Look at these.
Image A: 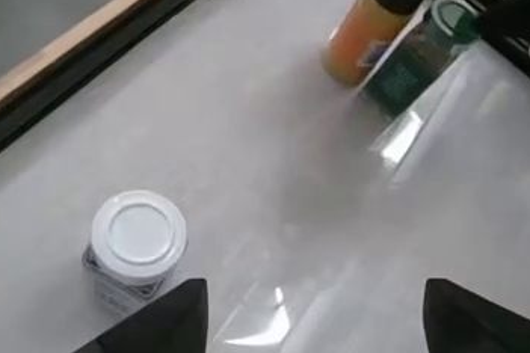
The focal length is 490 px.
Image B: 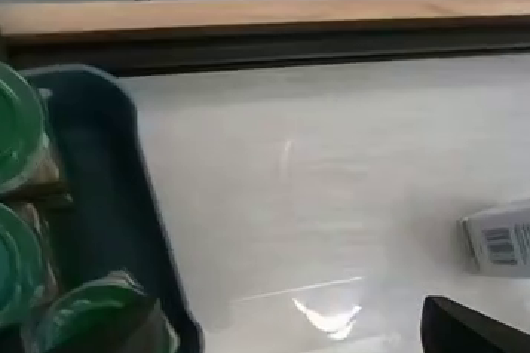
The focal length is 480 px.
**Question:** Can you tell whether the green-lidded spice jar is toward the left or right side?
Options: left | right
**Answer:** left

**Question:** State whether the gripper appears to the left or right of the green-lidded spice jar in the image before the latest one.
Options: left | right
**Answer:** left

